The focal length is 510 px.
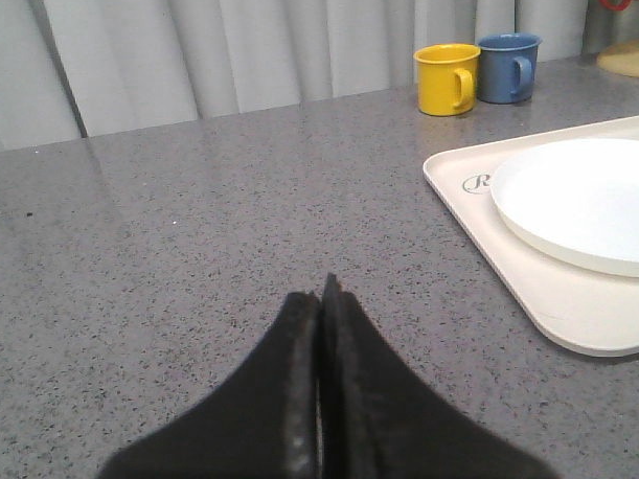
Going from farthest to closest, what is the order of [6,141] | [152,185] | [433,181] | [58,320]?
[6,141] > [152,185] > [433,181] > [58,320]

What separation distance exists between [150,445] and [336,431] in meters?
0.035

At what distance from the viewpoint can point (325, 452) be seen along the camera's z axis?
0.322 ft

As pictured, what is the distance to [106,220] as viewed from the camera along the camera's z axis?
49.8cm

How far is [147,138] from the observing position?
675 mm

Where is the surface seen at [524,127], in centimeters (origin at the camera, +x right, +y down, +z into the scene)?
(22.7, -12.5, 56.5)

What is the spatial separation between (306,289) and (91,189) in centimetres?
31.7

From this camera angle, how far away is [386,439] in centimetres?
6.6

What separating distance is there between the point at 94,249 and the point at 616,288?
1.334 ft

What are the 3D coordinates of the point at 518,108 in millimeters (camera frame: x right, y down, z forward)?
(239, -158, 610)

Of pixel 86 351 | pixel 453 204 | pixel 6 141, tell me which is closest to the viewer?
pixel 86 351

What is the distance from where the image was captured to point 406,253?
0.391 meters

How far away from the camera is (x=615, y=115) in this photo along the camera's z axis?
0.559 metres

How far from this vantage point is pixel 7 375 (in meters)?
0.338

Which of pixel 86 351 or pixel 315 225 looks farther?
pixel 315 225

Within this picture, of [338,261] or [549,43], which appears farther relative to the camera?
[549,43]

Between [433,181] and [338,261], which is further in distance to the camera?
[433,181]

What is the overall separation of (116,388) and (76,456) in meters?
0.044

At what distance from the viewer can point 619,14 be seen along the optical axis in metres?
0.740

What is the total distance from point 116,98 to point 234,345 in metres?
0.478

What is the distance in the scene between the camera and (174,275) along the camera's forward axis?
407 millimetres

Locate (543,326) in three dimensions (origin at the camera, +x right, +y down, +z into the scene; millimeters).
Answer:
(130, 50, 302)

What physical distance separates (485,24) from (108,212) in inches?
22.07
